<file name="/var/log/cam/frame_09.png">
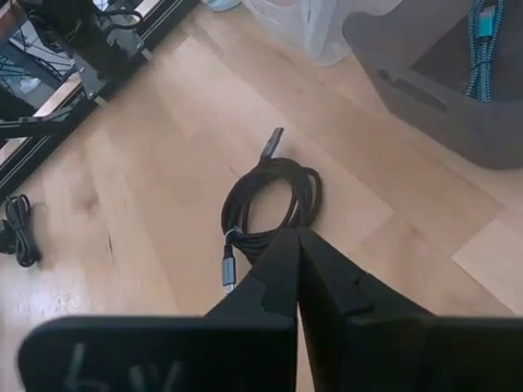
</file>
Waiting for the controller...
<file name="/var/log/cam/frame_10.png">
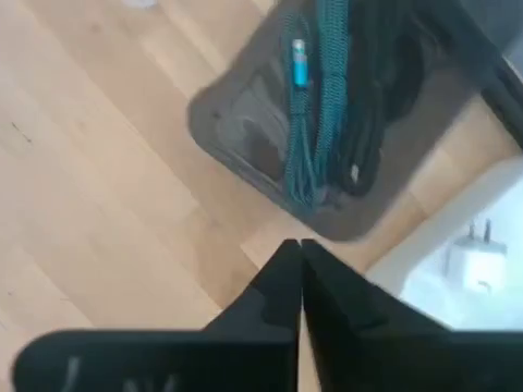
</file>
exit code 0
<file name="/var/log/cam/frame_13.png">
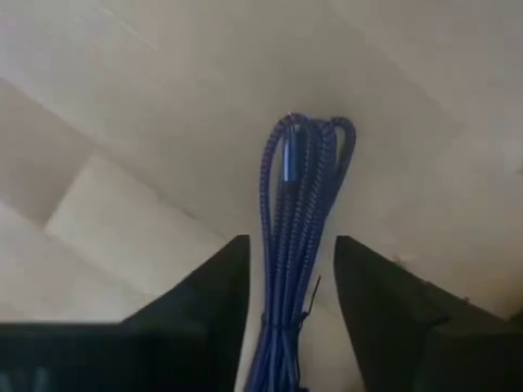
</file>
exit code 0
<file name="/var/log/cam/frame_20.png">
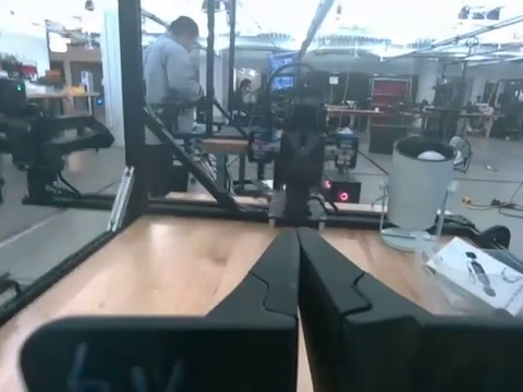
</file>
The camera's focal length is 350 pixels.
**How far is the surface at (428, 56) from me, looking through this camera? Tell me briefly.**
The camera is 4489 mm from the surface at (428, 56).

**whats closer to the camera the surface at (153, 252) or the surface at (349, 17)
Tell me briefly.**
The closer one is the surface at (153, 252).

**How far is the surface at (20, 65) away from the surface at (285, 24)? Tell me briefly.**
Around 2959 mm, point to point.

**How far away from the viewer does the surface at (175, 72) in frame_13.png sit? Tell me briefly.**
Its depth is about 127 mm.

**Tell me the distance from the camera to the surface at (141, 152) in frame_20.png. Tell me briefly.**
Somewhere near 753 mm.

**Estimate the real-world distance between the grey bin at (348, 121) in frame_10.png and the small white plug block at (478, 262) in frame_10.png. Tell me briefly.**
I get 148 mm.

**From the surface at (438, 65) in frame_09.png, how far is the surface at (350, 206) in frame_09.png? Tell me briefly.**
Around 139 mm, point to point.

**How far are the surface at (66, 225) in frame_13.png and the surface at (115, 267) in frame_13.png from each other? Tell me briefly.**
Close to 27 mm.

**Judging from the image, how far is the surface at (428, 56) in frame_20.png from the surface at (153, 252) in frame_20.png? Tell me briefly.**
Around 4896 mm, point to point.

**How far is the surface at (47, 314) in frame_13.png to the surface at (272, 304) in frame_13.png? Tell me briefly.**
About 110 mm.

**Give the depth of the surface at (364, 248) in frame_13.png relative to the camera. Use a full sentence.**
The camera is 94 mm from the surface at (364, 248) in frame_13.png.

